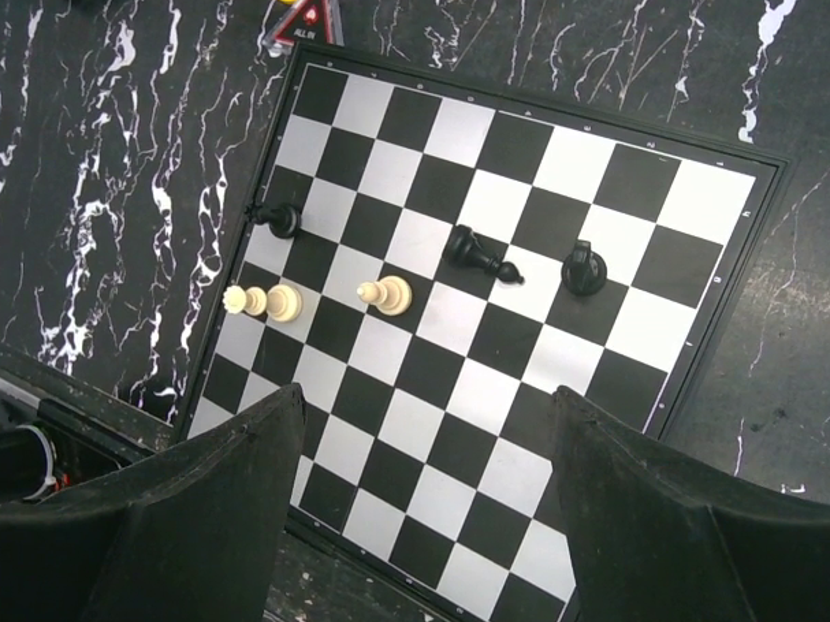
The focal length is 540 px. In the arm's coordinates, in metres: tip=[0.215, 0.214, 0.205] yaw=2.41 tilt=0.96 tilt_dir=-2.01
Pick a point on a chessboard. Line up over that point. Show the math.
Chessboard: pixel (425, 470)
Spot straight below the gripper: (538, 375)
Error right in the picture ≈ -0.070 m
Error up in the picture ≈ -0.060 m
Picture right, in the arm's axes = (cos(yaw), sin(yaw)) = (cos(2.41), sin(2.41)) = (-0.744, 0.668)
Picture up, in the arm's axes = (-sin(yaw), cos(yaw)) = (-0.668, -0.744)
Move = error right · picture right + error up · picture up = -0.070 · (-0.744, 0.668) + (-0.060) · (-0.668, -0.744) = (0.092, -0.002) m
New position = tip + move = (0.215, 0.214) + (0.092, -0.002) = (0.307, 0.212) m
Length of the move = √(0.092² + (-0.002)²) = 0.092 m
Lined up already (within 0.02 m)? 0.092 ≥ 0.02, so no
